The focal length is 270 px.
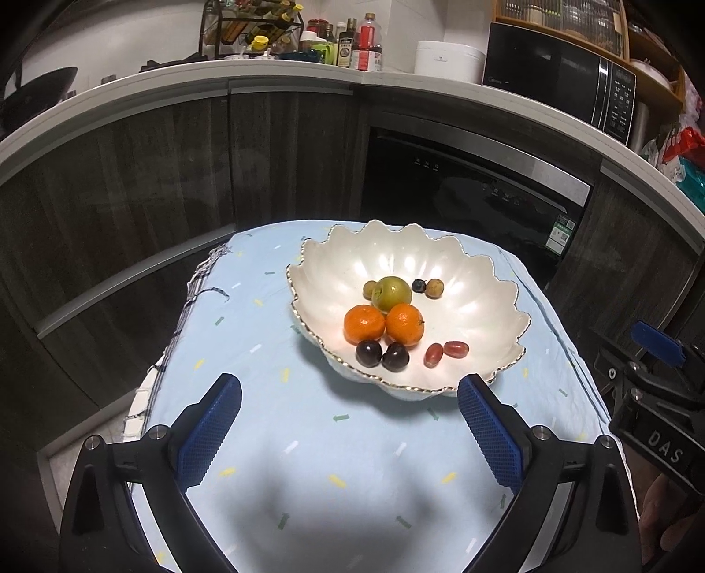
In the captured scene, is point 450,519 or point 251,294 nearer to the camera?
point 450,519

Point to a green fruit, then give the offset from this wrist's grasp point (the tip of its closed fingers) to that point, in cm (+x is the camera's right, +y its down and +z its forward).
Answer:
(391,292), offset (5.0, -4.5, 17.2)

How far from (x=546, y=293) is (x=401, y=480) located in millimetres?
546

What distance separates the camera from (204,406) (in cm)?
8.0

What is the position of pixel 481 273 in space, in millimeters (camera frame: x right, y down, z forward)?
(188, -40, 347)

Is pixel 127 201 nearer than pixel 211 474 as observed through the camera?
No

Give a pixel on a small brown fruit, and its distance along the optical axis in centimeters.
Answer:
[434,288], 35.3 centimeters

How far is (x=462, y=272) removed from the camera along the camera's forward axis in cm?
36.5

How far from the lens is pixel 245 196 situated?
0.562 m

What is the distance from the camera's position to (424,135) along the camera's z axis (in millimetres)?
550

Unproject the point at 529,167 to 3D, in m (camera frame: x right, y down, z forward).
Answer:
(0.372, -0.274, 0.411)

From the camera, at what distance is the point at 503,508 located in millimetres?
160

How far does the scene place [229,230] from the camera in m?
0.580

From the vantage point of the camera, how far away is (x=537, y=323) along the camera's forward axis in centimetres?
34.5

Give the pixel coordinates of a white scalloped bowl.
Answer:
(476,282)

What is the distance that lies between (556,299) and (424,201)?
413 mm

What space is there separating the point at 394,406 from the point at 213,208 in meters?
0.533

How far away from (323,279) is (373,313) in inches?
3.50

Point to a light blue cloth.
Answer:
[308,441]

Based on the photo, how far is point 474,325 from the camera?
0.323m

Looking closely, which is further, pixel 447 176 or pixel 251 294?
pixel 447 176
